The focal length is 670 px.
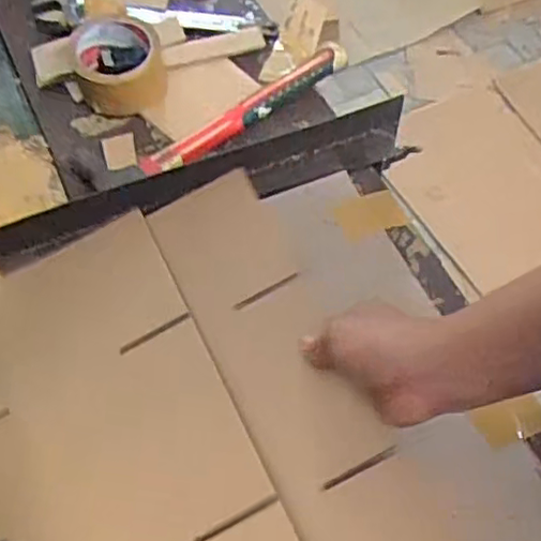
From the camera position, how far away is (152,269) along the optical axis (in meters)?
0.667

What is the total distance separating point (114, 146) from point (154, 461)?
1.107ft

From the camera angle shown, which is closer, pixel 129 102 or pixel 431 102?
pixel 129 102

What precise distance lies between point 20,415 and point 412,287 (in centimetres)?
41.5

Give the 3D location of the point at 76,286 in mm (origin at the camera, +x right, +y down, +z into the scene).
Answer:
(-189, 17, 662)

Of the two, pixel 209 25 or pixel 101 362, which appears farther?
pixel 209 25

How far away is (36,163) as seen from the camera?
0.712m

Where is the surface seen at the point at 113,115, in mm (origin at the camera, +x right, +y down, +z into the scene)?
(-172, -169, 758)

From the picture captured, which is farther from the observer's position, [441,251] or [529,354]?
[441,251]

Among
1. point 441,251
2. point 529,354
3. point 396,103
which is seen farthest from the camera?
point 441,251

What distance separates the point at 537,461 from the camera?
0.551 m

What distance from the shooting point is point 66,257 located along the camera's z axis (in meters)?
0.646

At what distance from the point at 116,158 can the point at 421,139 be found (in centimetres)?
142.3

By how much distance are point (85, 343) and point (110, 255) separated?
103 millimetres

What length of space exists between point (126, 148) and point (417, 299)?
346mm

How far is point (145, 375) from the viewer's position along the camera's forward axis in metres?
0.703

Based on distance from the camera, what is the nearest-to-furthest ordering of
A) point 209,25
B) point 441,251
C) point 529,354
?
point 529,354 → point 209,25 → point 441,251

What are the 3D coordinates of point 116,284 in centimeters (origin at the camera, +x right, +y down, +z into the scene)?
(-15.3, 1.5, 67.0)

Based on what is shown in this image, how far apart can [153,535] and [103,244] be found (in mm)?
301

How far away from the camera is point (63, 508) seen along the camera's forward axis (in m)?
0.682

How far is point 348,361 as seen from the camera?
1.549 feet

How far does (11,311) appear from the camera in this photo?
658mm

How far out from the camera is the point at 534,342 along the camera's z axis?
1.415 ft
